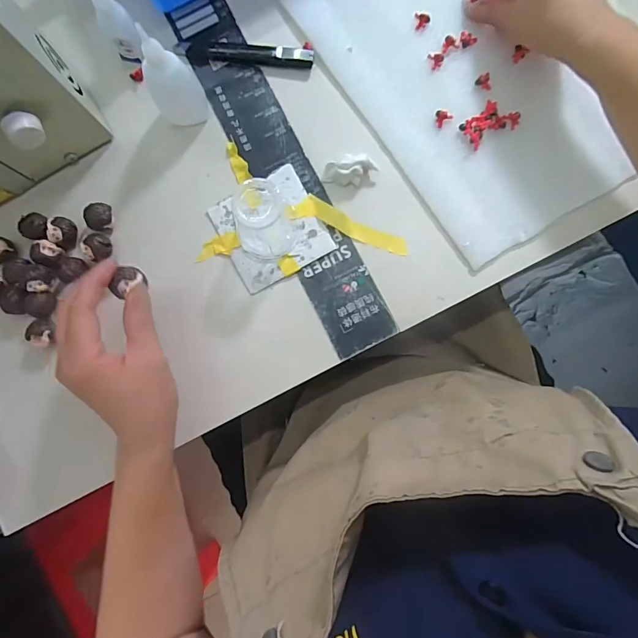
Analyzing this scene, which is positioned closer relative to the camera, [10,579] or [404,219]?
[404,219]

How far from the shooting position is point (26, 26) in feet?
0.98

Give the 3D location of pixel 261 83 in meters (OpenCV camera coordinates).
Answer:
(-0.055, -0.227, 0.380)

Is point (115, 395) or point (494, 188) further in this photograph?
point (494, 188)

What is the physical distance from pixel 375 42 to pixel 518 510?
40.3 cm

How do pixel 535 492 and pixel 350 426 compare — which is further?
pixel 350 426

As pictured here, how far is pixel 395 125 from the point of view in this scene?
36.8 centimetres

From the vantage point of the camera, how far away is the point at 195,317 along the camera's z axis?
1.190 feet

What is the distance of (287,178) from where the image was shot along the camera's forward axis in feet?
1.21

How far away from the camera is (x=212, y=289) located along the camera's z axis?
14.36 inches

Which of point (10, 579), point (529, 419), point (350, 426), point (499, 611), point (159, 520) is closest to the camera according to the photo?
point (499, 611)

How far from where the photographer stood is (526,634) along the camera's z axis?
0.16 meters

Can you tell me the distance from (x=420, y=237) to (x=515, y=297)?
2.453ft

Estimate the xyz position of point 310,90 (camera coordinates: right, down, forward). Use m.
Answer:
(-0.008, -0.218, 0.376)

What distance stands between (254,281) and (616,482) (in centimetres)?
28.8

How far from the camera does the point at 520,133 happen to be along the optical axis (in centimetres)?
36.2

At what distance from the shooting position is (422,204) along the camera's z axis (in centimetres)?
36.3

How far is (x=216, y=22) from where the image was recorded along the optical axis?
15.38 inches

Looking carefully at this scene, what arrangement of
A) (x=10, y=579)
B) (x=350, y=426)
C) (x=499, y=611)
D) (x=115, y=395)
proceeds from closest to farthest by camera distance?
1. (x=499, y=611)
2. (x=115, y=395)
3. (x=350, y=426)
4. (x=10, y=579)

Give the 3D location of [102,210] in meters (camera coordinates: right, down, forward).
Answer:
(-0.195, -0.098, 0.356)

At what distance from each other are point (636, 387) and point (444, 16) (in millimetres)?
982

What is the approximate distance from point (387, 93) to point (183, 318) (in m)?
0.28

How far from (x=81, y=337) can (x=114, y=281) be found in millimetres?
45
